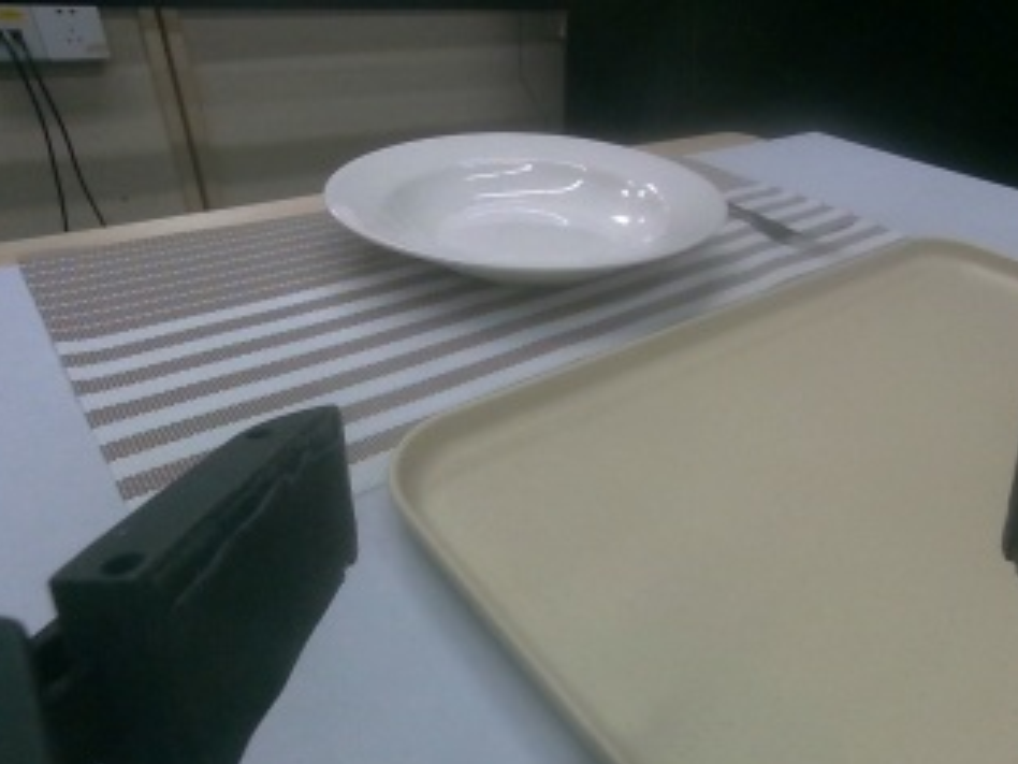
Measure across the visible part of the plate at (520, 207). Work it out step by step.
True span ≈ 20.3 cm
Edge pixels: (330, 207), (723, 207)
Span in pixels = 723 - 330 = 393 px
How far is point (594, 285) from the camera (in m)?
0.363
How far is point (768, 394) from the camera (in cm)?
28.5
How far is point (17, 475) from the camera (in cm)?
21.9
